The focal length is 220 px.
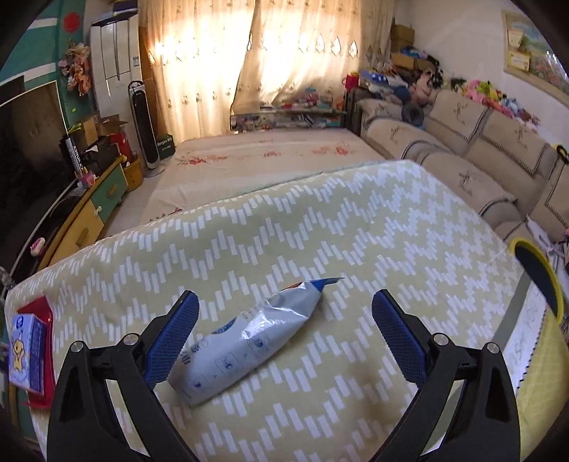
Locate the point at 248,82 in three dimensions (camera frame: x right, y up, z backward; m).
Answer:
(-0.376, 1.706, -2.002)

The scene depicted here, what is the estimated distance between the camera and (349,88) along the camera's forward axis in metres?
1.999

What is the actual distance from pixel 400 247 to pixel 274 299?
13.6 cm

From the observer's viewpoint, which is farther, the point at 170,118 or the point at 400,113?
the point at 170,118

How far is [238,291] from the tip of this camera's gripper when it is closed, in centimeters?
3.9

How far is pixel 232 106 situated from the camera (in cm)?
214.3

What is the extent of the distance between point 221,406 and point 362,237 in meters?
0.177

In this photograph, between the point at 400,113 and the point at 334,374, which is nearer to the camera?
the point at 334,374

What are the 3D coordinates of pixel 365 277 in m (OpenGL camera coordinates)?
(0.066, -0.035, -0.165)

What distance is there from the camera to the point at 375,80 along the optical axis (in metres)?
1.600

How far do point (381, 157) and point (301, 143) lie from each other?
2.268ft

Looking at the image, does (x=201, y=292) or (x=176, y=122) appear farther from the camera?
(x=176, y=122)

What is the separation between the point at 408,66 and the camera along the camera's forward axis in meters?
1.541

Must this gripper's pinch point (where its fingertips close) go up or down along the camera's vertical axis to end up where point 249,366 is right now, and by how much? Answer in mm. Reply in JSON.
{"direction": "down", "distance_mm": 40}

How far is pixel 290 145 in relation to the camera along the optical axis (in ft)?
5.687

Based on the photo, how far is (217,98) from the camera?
202.7 centimetres

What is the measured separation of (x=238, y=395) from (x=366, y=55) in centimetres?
305.3

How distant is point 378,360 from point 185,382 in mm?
118

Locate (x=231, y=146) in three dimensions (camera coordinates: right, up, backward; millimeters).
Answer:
(-440, 758, -1749)

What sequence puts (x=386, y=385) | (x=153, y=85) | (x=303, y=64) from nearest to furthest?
(x=386, y=385), (x=153, y=85), (x=303, y=64)

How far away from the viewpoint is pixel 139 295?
0.136 m

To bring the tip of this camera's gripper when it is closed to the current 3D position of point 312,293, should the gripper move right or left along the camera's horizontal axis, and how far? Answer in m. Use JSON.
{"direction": "right", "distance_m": 0.019}

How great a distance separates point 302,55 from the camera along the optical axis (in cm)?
184.5

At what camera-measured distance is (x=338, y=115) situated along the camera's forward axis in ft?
6.931

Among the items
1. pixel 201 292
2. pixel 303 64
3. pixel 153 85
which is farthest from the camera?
pixel 303 64

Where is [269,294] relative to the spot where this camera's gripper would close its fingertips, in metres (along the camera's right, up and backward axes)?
(-0.009, -0.008, -0.022)

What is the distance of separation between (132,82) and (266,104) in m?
1.518
